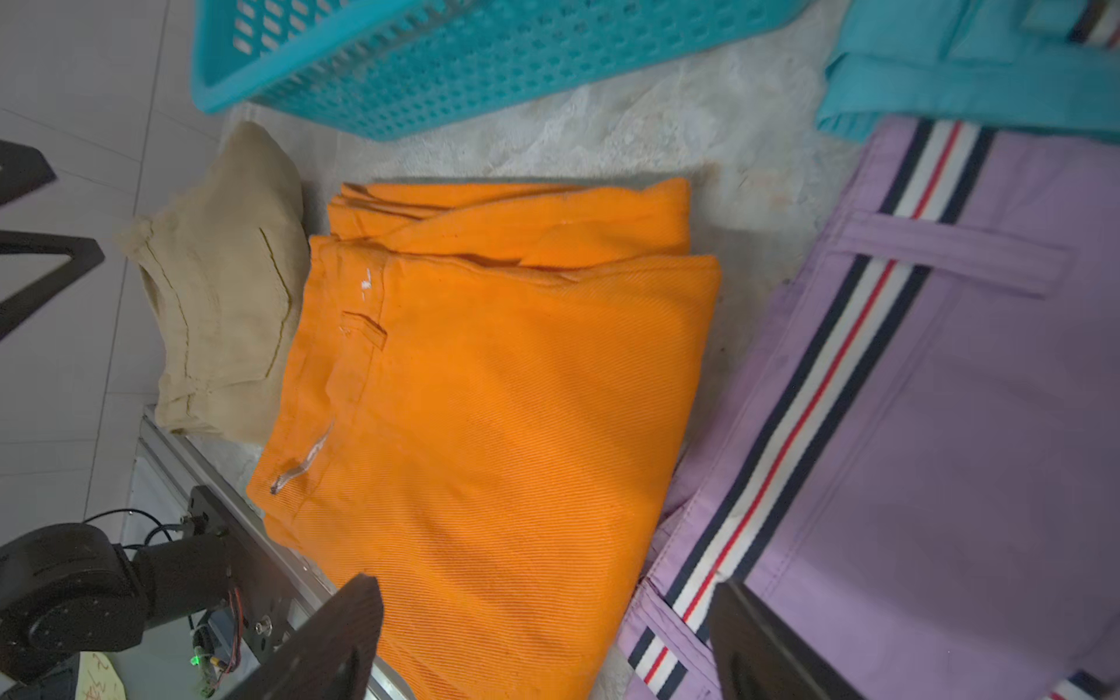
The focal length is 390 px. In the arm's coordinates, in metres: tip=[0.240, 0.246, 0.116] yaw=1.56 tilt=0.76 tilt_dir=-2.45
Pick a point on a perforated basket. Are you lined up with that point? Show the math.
Perforated basket: pixel (382, 69)
Spot straight below the gripper: (650, 508)
Gap right in the picture ~ -0.116 m
Gap up in the picture ~ 0.196 m
Picture right, in the arm's axes = (cos(yaw), sin(yaw)) = (cos(1.56), sin(1.56)) = (0.011, 1.000)
Picture up, in the arm's axes = (-sin(yaw), cos(yaw)) = (-1.000, 0.011)
Move = gap right * picture right + gap up * picture up = -0.116 * (0.011, 1.000) + 0.196 * (-1.000, 0.011) = (-0.197, -0.114) m
Target = tip + move = (0.240, 0.246) + (-0.197, -0.114) = (0.043, 0.132) m
Length of the move = sqrt((-0.197)**2 + (-0.114)**2) = 0.228 m
Lined up (within 0.02 m)? 0.228 >= 0.02, so no
